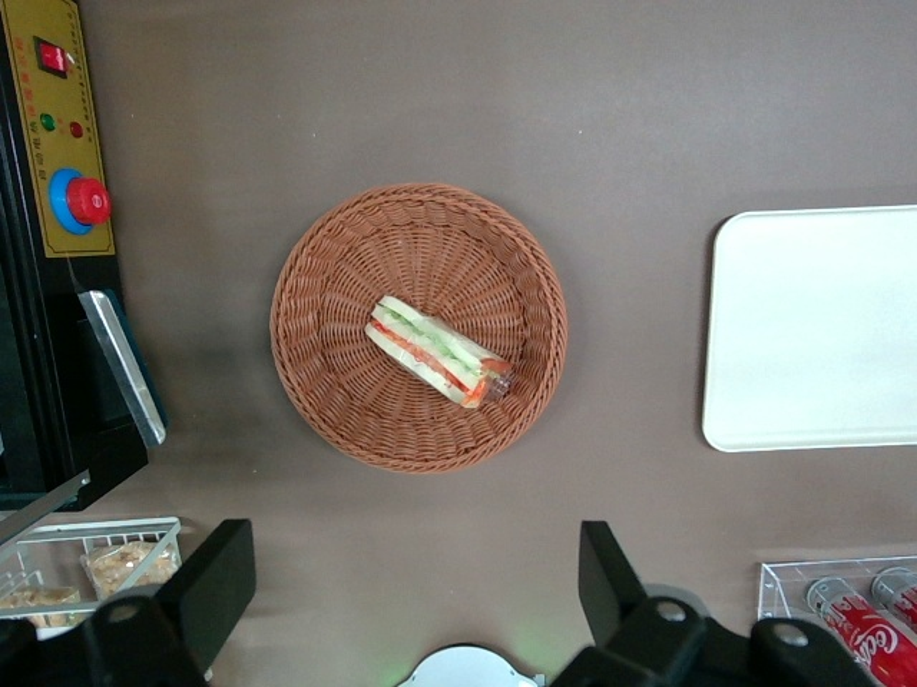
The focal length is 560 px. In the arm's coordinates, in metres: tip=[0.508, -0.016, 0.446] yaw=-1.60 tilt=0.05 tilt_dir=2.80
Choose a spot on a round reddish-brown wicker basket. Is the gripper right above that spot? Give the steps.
Round reddish-brown wicker basket: at (434, 246)
Going straight down, the gripper lands at: (454, 315)
Error right in the image ~ -0.018 m
Error up in the image ~ 0.071 m
Image right, in the arm's axes = (cos(yaw), sin(yaw)) = (cos(-1.60), sin(-1.60)) = (-0.029, -1.000)
Image up, in the arm's axes = (-sin(yaw), cos(yaw)) = (1.000, -0.029)
Move = error right * image right + error up * image up = -0.018 * (-0.029, -1.000) + 0.071 * (1.000, -0.029) = (0.072, 0.016) m
Target = tip + move = (0.508, -0.016) + (0.072, 0.016) = (0.580, 0.000) m
Distance to move = sqrt(0.072**2 + 0.016**2) = 0.074 m
Lined up (within 0.02 m)? 0.074 >= 0.02, so no
